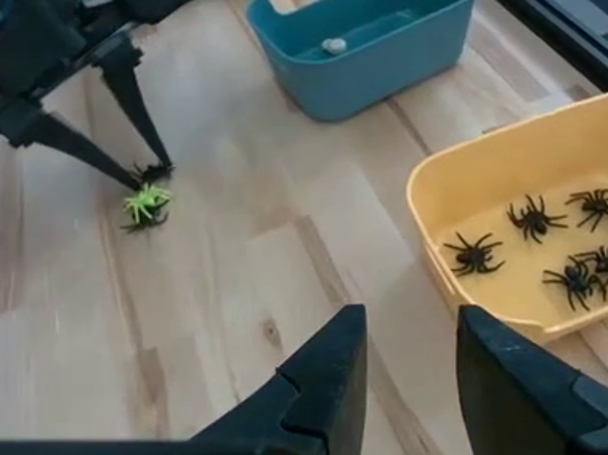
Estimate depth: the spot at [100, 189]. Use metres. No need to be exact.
Estimated at 0.38 m.
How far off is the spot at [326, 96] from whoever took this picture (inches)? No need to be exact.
Its depth is about 14 in.
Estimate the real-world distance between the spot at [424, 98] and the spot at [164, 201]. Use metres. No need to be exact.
0.20 m
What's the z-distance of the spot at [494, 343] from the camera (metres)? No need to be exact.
About 0.08 m from the camera.
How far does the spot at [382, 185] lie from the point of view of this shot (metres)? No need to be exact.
0.34 m or so.
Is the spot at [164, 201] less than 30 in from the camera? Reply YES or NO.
YES.
